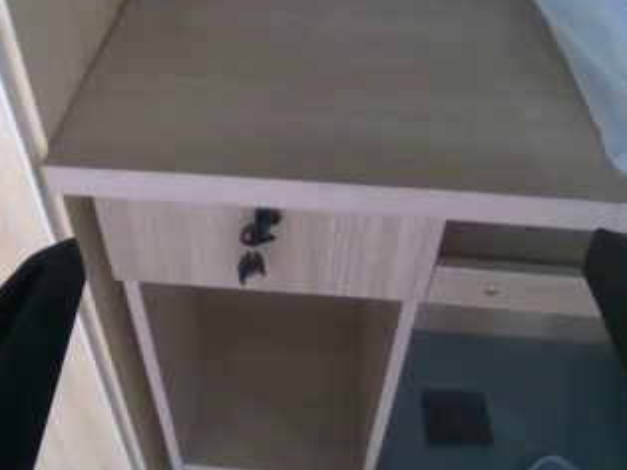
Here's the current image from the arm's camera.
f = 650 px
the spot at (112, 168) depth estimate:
50.1 cm
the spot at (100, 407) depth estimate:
74.4 cm
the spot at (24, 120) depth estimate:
48.4 cm
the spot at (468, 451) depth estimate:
109.5 cm
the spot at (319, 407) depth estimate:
100.8 cm
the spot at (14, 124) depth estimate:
47.3 cm
